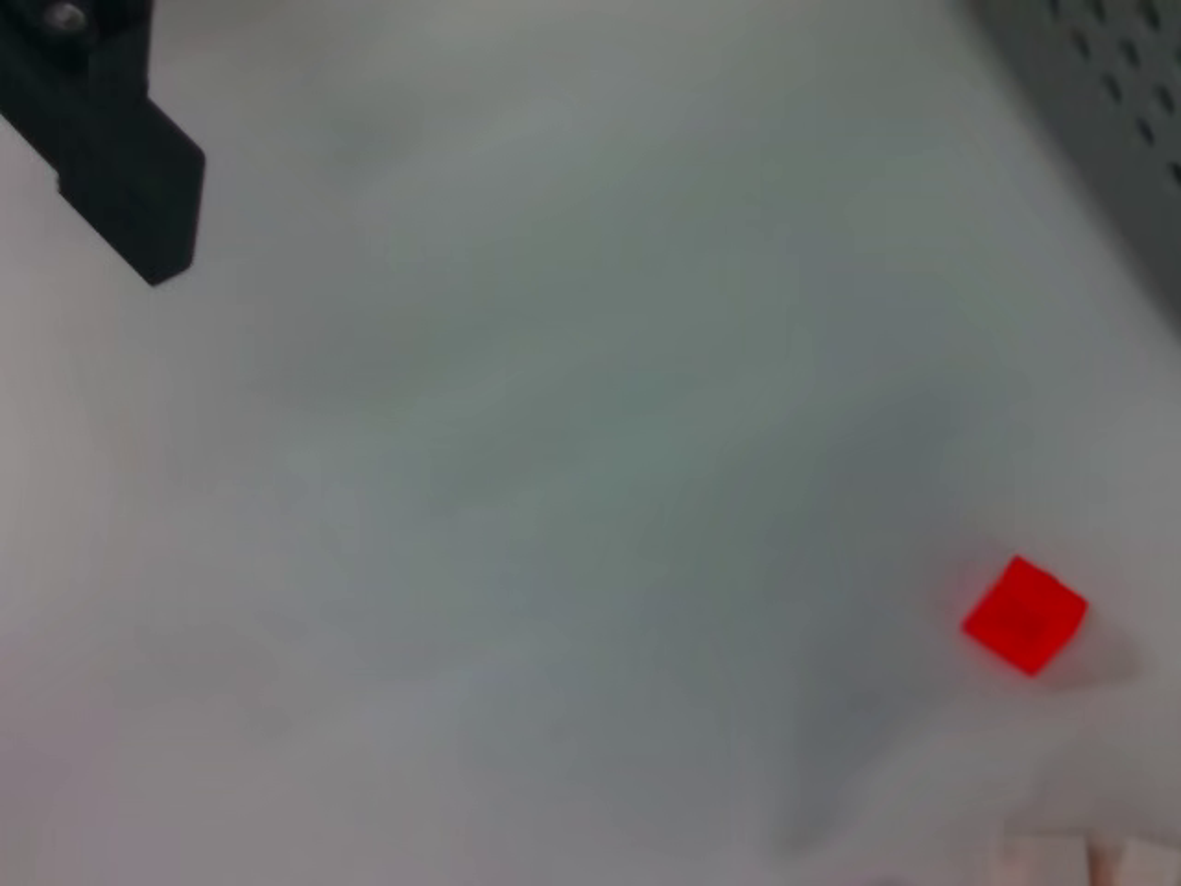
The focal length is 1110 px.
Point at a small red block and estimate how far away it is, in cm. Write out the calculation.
Pixel: (1030, 613)
Opposite edges: (998, 657), (1054, 579)
Size in the image = sqrt((1054 - 998)^2 + (657 - 579)^2) = 96 px
Physical size ≈ 1.8 cm
Depth = focal length * physical size / size in the image = 1110 * 1.8 / 96 = 20.8 cm
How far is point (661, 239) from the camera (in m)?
0.255
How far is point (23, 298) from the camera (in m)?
0.271
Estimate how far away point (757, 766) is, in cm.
22.2
